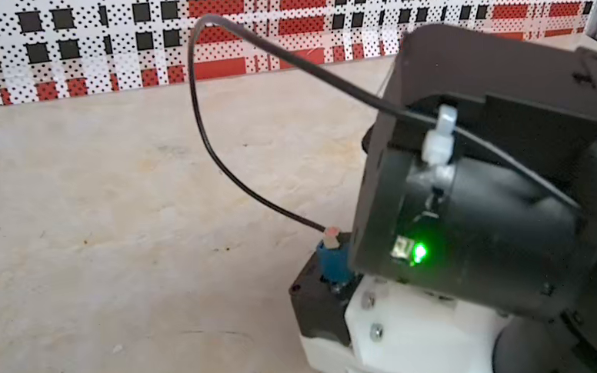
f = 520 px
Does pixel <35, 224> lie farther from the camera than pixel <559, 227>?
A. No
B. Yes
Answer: B
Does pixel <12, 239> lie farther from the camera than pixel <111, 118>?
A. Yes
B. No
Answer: B
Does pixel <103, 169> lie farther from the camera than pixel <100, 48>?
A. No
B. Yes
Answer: A
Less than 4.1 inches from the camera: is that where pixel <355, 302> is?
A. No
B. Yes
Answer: A
